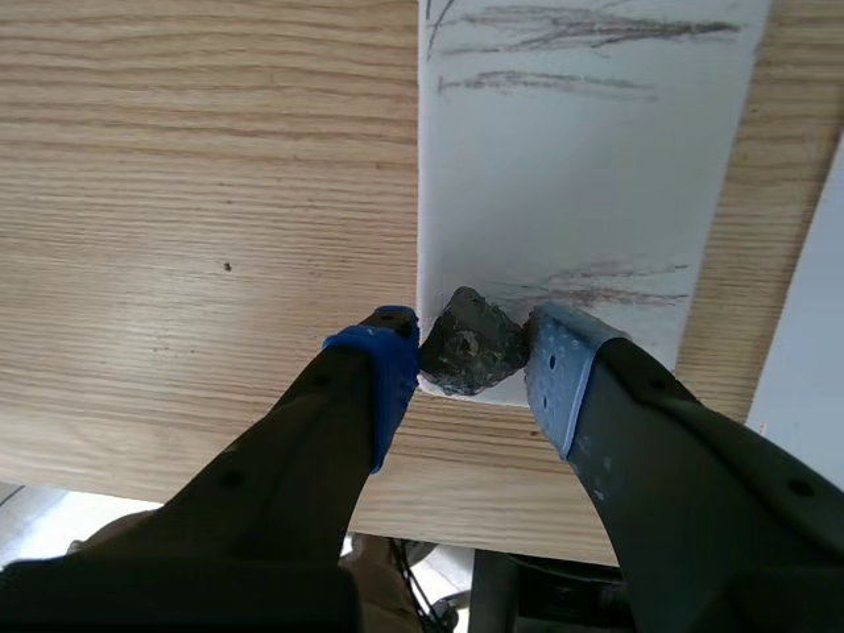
true width of the dark grey mineral at (x=463, y=336):
2.3 cm
the white streak plate at (x=582, y=172) vs the dark grey mineral at (x=463, y=336) closest:
The white streak plate
